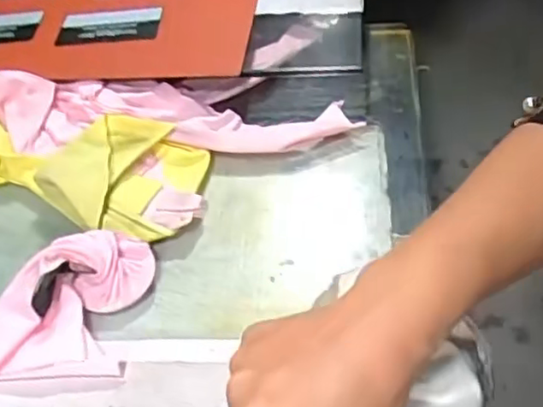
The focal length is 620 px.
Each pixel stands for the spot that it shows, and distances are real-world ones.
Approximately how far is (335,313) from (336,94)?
0.921 feet

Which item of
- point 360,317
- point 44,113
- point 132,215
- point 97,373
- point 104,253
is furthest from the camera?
point 44,113

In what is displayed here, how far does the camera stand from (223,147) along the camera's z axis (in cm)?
47.0

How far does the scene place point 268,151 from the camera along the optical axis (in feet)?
1.524

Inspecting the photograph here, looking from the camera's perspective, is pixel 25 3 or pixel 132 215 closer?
pixel 132 215

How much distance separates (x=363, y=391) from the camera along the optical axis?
0.249 metres

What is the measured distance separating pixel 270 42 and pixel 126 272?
0.875 feet

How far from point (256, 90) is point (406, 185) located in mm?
163

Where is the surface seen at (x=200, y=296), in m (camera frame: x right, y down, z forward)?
(-0.043, 0.057, 0.390)

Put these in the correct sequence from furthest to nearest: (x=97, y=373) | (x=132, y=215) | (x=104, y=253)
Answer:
1. (x=132, y=215)
2. (x=104, y=253)
3. (x=97, y=373)

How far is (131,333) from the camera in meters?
0.378

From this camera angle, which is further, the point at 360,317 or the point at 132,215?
the point at 132,215

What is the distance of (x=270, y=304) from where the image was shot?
0.379m

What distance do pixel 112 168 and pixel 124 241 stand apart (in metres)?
0.070

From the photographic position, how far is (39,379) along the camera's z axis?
359 mm

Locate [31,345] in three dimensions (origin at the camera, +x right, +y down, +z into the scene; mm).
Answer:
(-135, 81, 375)

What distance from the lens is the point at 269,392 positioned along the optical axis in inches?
9.87

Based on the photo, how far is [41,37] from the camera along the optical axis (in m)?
0.568

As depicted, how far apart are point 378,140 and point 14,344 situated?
276mm

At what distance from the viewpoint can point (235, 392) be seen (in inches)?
10.37

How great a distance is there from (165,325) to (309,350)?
142 millimetres

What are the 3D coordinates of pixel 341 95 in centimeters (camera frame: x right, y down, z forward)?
(5.8, -8.9, 51.0)

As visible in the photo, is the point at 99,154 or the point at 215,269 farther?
the point at 99,154
